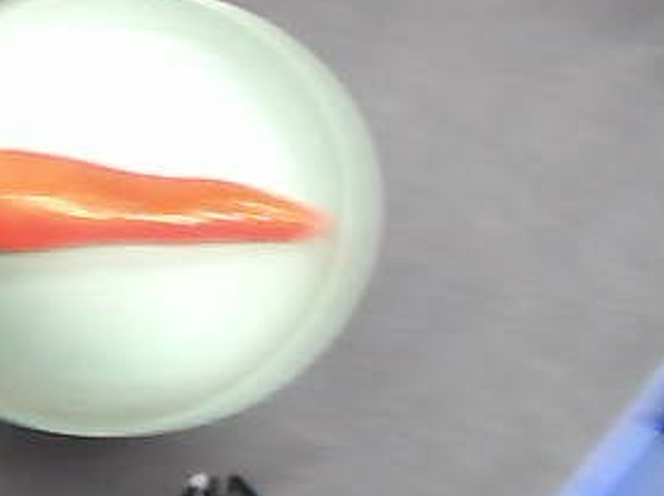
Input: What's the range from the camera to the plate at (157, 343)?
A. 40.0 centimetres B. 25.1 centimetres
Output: A
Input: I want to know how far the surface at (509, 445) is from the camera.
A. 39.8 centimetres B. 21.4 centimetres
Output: A
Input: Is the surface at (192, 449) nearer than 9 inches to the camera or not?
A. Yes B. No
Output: B
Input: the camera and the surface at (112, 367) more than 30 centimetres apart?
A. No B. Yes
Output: B
